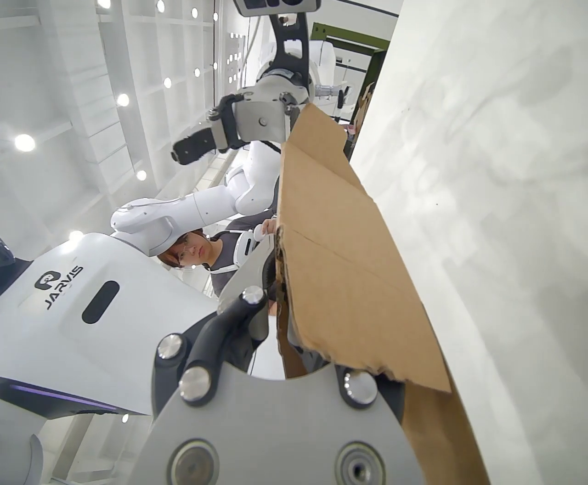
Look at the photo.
In this image, the depth of the point at (181,52) is roughly 5260 mm.
The point at (184,116) appears at a camera distance of 6022 mm.
The depth gap between the point at (91,377) and the farther point at (208,21) is 5476 mm.
Straight-line distance, the point at (70,335) to the point at (106,302): 60 mm.
Relative to the camera, the point at (464,266) sits at a depth of 218 mm.
The depth of the point at (70,335) is 273 mm.
